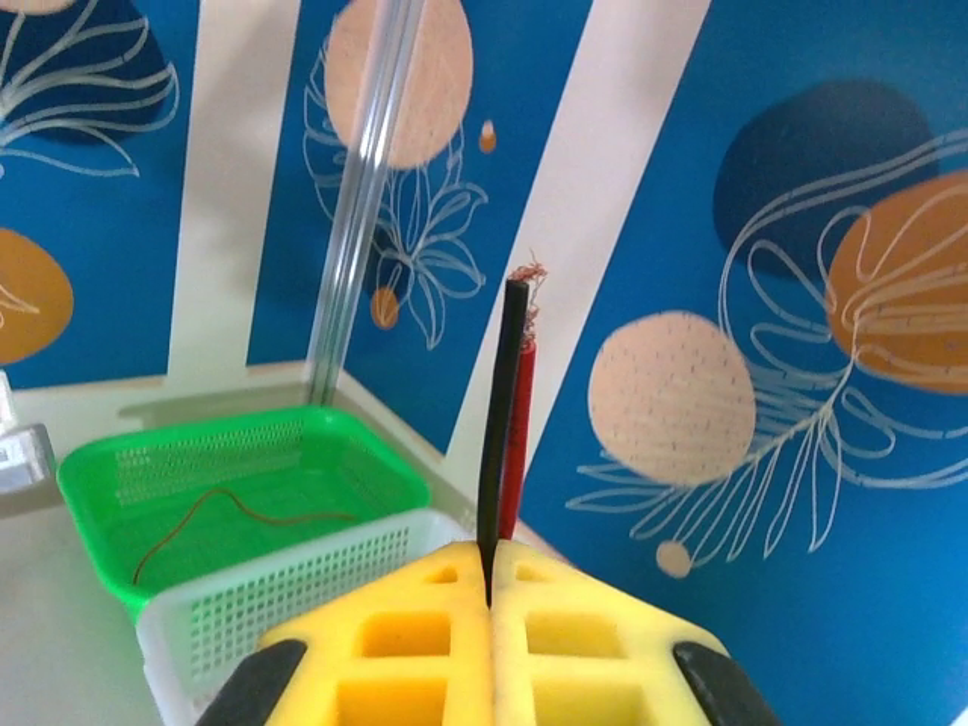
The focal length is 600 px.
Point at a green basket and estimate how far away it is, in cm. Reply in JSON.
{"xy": [307, 460], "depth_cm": 87.3}
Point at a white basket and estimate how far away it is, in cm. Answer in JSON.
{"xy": [203, 623], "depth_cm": 53.4}
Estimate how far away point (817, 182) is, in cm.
47.0
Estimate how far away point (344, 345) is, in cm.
92.6
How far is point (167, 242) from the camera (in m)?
0.70
